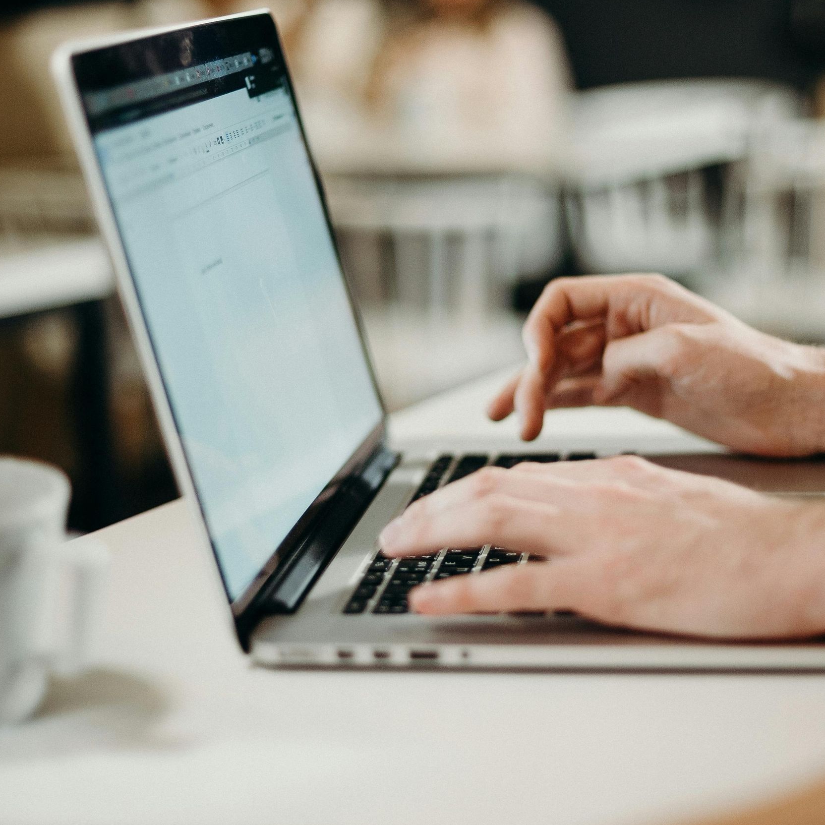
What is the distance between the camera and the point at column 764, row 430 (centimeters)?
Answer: That's 95.9 cm.
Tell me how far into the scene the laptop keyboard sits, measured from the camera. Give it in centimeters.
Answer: Looks like 83.5 cm.
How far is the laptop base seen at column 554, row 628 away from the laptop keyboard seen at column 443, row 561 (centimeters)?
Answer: Roughly 7.2 cm in a straight line.
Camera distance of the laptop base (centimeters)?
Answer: I'd say 77.8 cm.
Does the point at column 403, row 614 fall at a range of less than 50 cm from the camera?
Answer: no
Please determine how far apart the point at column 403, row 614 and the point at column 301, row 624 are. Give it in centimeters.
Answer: It's about 3.7 cm.
